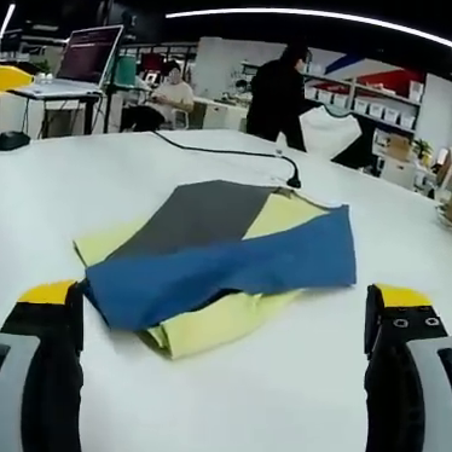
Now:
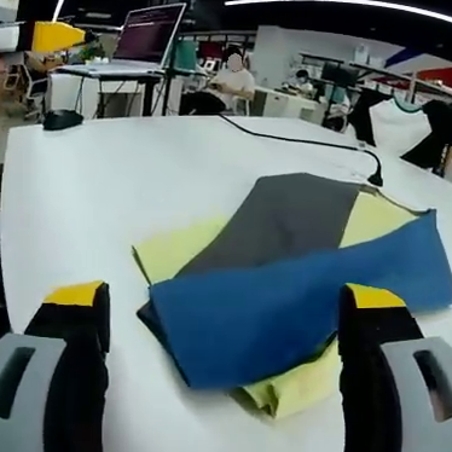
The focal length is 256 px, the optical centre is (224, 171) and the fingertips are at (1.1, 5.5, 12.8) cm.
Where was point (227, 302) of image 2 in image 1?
[142, 276]
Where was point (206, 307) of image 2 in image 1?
[125, 280]
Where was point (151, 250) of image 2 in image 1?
[87, 243]
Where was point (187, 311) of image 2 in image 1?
[114, 284]
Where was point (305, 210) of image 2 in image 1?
[215, 211]
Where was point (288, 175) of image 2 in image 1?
[203, 183]
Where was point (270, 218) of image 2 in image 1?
[184, 217]
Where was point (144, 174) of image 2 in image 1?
[83, 187]
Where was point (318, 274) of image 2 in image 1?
[217, 258]
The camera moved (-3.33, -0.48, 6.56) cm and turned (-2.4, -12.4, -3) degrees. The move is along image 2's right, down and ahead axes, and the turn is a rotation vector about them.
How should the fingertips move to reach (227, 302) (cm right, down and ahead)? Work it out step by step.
Same point in image 1: (142, 276)
Lens distortion: significant, but it mostly cancels in the depth
Corrected for the turn = (142, 276) rotated by (2.4, 12.4, 3) degrees = (196, 257)
Disparity in y = 257 − 302 = -45 px
Pixels from centre = 257 − 171 = 86 px
Depth = (focal length × move down − pixels from centre × move ahead) ÷ disparity = (256 × (-0.48) − 86 × 6.56) ÷ (-45) = (-122.88 − 564.16) ÷ (-45) = -687.04 ÷ (-45) = 15.3 cm
Right of the camera ≈ 0.2 cm
Down from the camera ≈ 8.6 cm
Offset = (right, down, depth) − fingertips = (0.2, 8.6, 15.3) − (1.1, 5.5, 12.8) = (-0.9, 3.1, 2.5) cm
Between the fingers? no
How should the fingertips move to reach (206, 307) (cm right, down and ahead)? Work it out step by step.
Same point in image 1: (125, 280)
Lens distortion: significant, but it mostly cancels in the depth
Corrected for the turn = (125, 280) rotated by (2.4, 12.4, 3) degrees = (181, 258)
Disparity in y = 258 − 307 = -49 px
Pixels from centre = 258 − 171 = 87 px
Depth = (focal length × move down − pixels from centre × move ahead) ÷ disparity = (256 × (-0.48) − 87 × 6.56) ÷ (-49) = (-122.88 − 570.72) ÷ (-49) = -693.6 ÷ (-49) = 14.2 cm
Right of the camera ≈ -1.1 cm
Down from the camera ≈ 8.4 cm
Offset = (right, down, depth) − fingertips = (-1.1, 8.4, 14.2) − (1.1, 5.5, 12.8) = (-2.2, 2.9, 1.4) cm
Between the fingers? no
